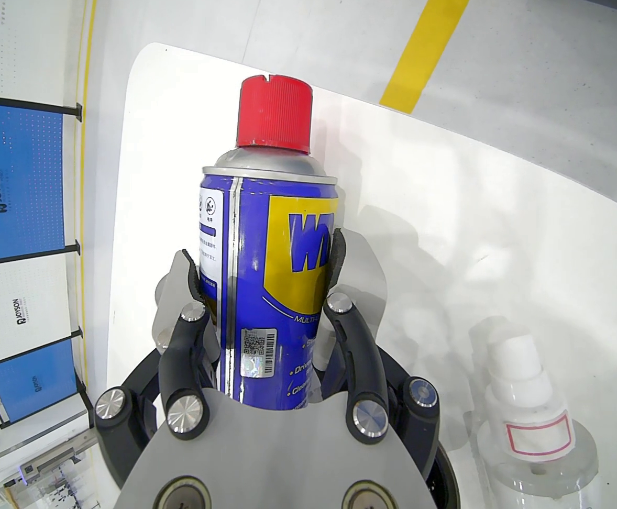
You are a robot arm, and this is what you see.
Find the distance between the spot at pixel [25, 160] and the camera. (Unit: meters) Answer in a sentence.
The spot at pixel [25, 160] sits about 1.70 m away.

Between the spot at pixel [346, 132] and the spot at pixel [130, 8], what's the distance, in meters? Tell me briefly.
approx 1.98 m

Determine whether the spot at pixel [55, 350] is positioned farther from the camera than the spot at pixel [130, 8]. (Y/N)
Y

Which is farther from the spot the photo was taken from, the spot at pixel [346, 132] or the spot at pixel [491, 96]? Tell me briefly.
Probably the spot at pixel [491, 96].

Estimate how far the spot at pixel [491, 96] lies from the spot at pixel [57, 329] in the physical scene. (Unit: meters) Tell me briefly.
Straight line: 4.31 m.

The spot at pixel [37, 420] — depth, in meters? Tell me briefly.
Roughly 3.10 m from the viewpoint.

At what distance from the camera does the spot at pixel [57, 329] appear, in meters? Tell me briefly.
Roughly 2.72 m from the viewpoint.

